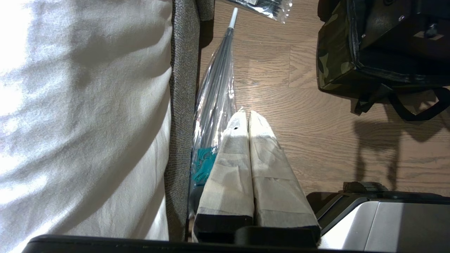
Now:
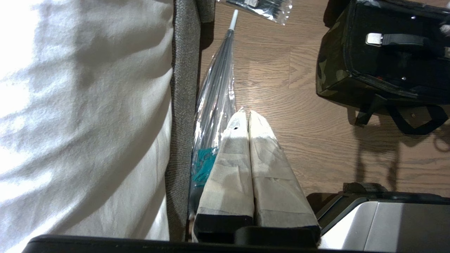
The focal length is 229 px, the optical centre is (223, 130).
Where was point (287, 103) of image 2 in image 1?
[287, 102]
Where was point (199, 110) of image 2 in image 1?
[199, 109]
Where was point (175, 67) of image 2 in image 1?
[174, 66]
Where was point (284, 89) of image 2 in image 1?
[284, 87]
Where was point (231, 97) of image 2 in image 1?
[231, 96]
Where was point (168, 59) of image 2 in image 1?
[167, 58]
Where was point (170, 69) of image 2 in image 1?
[169, 68]
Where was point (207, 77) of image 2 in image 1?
[207, 76]
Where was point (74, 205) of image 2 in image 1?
[70, 209]
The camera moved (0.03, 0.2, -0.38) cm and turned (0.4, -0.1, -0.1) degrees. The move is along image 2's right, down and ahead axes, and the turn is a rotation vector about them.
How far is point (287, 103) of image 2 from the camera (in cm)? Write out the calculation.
Same point in image 1: (287, 102)
Lens distortion: small
Without the rotation = (287, 102) rotated by (-0.4, 0.1, 0.1) degrees = (287, 104)
Shift in y = 104 - 103 = 1 px, too small to triangulate
Estimated depth ~ 66.9 cm
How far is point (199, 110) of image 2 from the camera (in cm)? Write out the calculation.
Same point in image 1: (199, 109)
Lens distortion: small
Without the rotation = (199, 109) rotated by (-0.4, 0.1, 0.1) degrees = (199, 111)
Shift in y = 111 - 110 = 1 px, too small to triangulate
Estimated depth ~ 63.4 cm
